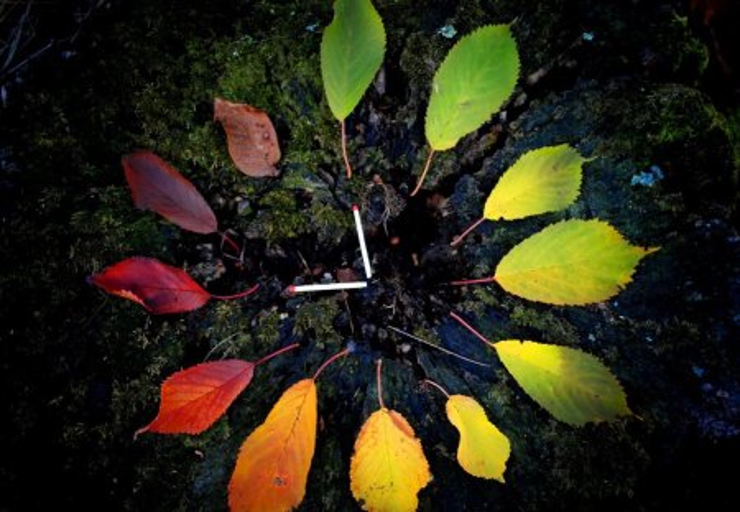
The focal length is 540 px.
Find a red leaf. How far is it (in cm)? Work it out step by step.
Pixel: (152, 285)
Edges: (92, 275), (208, 298)
Apparent span = √((208 - 92)² + (298 - 275)²) = 118 px
Physical span ≈ 6.8 cm
Depth = focal length × physical span / apparent span = 540 × 6.8 / 118 = 31.1 cm
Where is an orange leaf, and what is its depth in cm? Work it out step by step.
Pixel: (199, 395)
Edges: (135, 435), (252, 363)
Apparent span = √((252 - 135)² + (435 - 363)²) = 137 px
Physical span ≈ 7.6 cm
Depth = focal length × physical span / apparent span = 540 × 7.6 / 137 = 30.0 cm
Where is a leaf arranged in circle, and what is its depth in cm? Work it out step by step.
Pixel: (569, 264)
Edges: (495, 274), (656, 249)
Apparent span = √((656 - 495)² + (274 - 249)²) = 163 px
Physical span ≈ 9.2 cm
Depth = focal length × physical span / apparent span = 540 × 9.2 / 163 = 30.5 cm
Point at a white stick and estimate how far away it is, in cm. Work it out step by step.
Pixel: (326, 287)
Edges: (288, 288), (365, 285)
Apparent span = √((365 - 288)² + (288 - 285)²) = 77 px
Physical span ≈ 4.7 cm
Depth = focal length × physical span / apparent span = 540 × 4.7 / 77 = 33.0 cm
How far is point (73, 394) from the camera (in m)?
0.30
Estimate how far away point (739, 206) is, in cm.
32.7
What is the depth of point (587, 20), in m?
0.36
